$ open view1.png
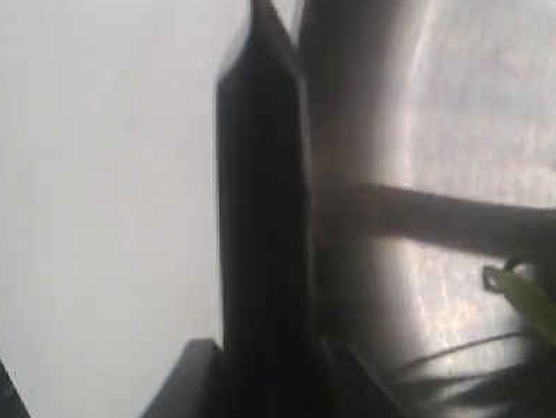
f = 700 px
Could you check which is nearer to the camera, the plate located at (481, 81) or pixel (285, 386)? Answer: Pixel (285, 386)
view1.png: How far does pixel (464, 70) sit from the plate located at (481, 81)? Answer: About 0.4 cm
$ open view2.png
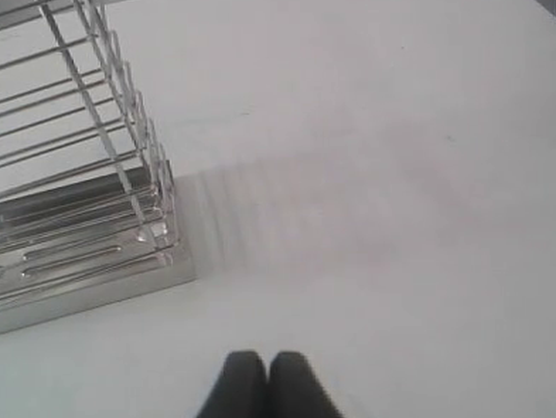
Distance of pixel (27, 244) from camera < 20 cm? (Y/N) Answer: N
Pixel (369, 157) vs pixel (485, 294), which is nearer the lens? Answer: Pixel (485, 294)
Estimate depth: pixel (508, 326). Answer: About 32.3 cm
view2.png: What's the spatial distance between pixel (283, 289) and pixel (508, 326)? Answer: About 11.0 cm
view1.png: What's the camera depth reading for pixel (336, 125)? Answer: About 16.6 cm
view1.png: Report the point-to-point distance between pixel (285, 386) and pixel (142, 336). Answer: About 17.5 cm
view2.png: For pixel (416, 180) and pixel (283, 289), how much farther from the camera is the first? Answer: About 5.6 cm
